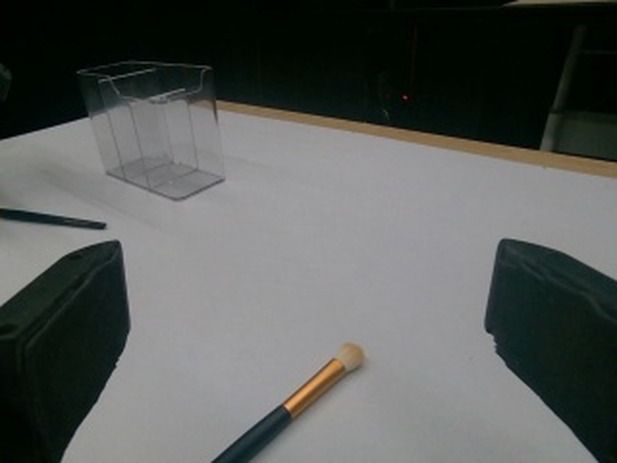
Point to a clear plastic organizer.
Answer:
[155, 124]

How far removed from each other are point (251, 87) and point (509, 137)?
99.9cm

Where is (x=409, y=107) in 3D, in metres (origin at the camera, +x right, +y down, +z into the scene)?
(0.468, -0.583, 2.013)

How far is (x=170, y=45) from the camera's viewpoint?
1.212 meters

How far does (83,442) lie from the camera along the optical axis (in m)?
0.162

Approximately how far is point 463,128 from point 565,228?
1.596 meters

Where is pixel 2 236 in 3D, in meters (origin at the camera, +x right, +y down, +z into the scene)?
(-0.241, 0.004, 0.308)

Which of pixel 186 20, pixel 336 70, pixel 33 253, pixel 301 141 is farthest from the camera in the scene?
pixel 336 70

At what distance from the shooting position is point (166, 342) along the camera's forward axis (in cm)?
21.1

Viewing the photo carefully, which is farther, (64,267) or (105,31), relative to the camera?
(105,31)

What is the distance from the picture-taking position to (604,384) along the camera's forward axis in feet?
0.228

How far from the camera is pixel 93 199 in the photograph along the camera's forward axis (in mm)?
363

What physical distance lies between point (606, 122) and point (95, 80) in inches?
64.15

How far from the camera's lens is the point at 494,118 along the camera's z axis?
166.8 cm

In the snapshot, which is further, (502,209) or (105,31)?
(105,31)

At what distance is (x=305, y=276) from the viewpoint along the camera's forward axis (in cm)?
26.0

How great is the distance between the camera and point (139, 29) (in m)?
1.108

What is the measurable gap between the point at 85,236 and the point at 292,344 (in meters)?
0.196
